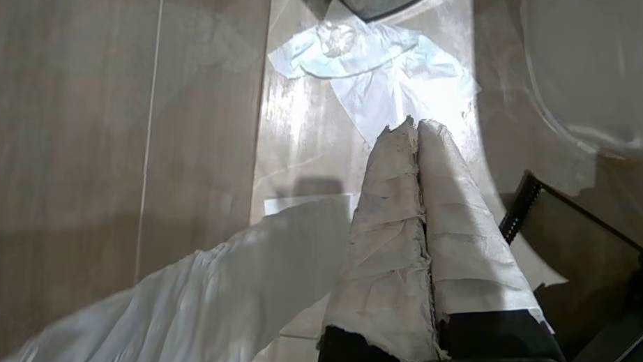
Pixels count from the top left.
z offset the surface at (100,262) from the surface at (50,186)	2.3 in
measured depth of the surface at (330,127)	23.8 in
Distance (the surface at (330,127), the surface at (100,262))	13.9 in
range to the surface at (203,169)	18.1 in
